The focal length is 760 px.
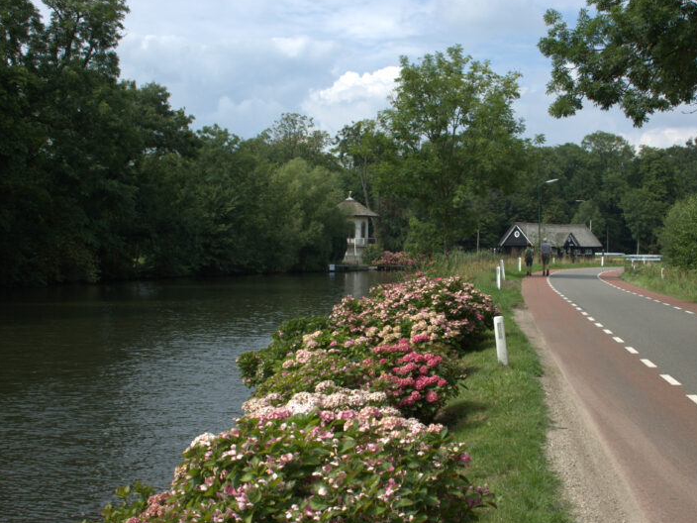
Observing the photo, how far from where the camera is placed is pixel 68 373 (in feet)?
52.1

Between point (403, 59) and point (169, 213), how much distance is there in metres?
27.8

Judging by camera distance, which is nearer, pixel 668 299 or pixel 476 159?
pixel 668 299

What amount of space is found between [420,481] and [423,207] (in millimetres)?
37115

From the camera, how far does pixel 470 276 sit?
34047 millimetres

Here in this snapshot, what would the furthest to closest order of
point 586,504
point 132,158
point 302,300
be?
point 132,158 → point 302,300 → point 586,504

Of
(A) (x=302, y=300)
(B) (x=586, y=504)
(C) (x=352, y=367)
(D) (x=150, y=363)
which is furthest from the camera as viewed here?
(A) (x=302, y=300)

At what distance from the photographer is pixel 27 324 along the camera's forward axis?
24.6m

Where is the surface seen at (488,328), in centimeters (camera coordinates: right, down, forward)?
(293, 140, 1572)

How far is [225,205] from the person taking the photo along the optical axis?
66.5 m

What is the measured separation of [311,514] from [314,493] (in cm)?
14

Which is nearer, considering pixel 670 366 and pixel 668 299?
pixel 670 366

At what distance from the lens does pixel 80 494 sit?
28.5ft

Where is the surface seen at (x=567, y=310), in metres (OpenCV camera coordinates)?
(6.56, 1.47, 22.29)

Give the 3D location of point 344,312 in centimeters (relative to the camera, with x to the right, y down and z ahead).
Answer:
(-7, 93, 1386)

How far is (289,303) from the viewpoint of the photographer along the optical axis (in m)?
33.7

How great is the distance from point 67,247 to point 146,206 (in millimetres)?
10941

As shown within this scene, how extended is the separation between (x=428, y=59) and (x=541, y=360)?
27859 millimetres

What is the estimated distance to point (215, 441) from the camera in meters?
4.31

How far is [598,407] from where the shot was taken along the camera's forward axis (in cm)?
891

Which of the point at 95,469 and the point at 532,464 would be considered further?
the point at 95,469

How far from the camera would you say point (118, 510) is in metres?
5.15

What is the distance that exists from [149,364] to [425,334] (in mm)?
8401
